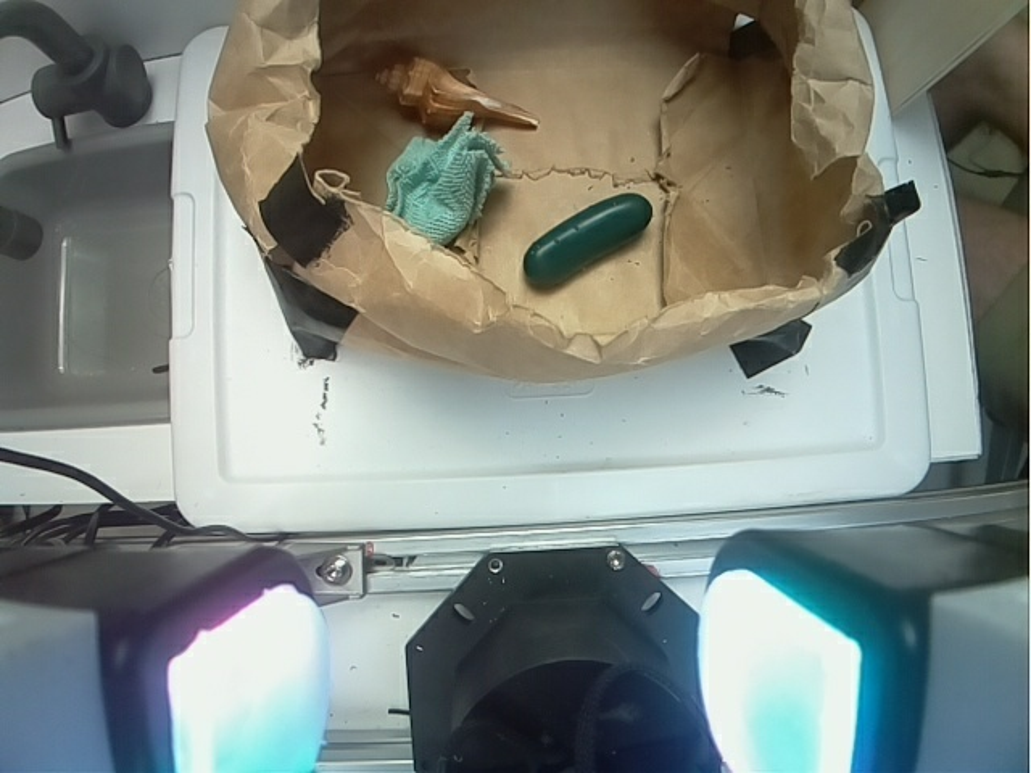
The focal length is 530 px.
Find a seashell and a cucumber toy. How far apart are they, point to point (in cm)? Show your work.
Seashell: pixel (443, 97), depth ≈ 26.6 cm
Cucumber toy: pixel (588, 240), depth ≈ 26.9 cm
Gap in the image plane ≈ 10.4 cm
Depth gap = 26.9 - 26.6 = 0.3 cm
Distance = √(gap in the image plane² + depth gap²) = √(10.4² + 0.3²) = 10.4 cm
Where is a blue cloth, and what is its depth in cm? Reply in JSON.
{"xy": [443, 179], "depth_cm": 26.2}
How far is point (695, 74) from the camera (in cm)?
27.7
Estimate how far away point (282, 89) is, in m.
0.190
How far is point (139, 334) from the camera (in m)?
0.312
